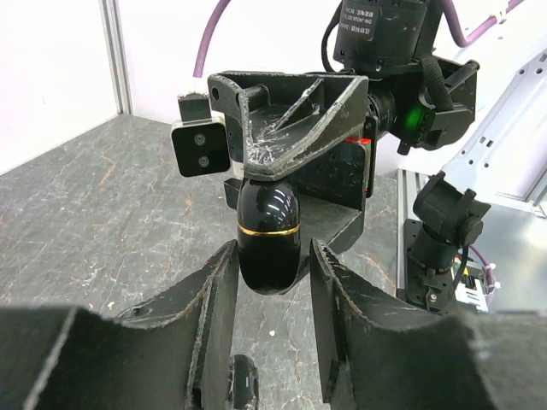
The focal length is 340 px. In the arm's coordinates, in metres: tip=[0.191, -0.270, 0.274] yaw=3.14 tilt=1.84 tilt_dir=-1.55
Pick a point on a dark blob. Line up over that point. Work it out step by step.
Dark blob: pixel (268, 208)
Spot straight below the gripper: (274, 248)
Offset right in the image ≈ -0.004 m
Offset up in the image ≈ -0.019 m (as if seen from straight overhead; perspective puts the point's pixel above the landing spot)
Image right, in the arm's axes = (cos(yaw), sin(yaw)) = (cos(3.14), sin(3.14)) = (-1.000, 0.002)
Image up, in the arm's axes = (-sin(yaw), cos(yaw)) = (-0.002, -1.000)
Move = offset right * image right + offset up * image up = -0.004 * (-1.000, 0.002) + (-0.019) * (-0.002, -1.000) = (0.004, 0.019) m
Target = tip + move = (0.191, -0.270) + (0.004, 0.019) = (0.195, -0.251) m
Length of the move = sqrt(0.004^2 + 0.019^2) = 0.019 m
Lined up before the move (within 0.02 m)? 0.019 < 0.02, so yes
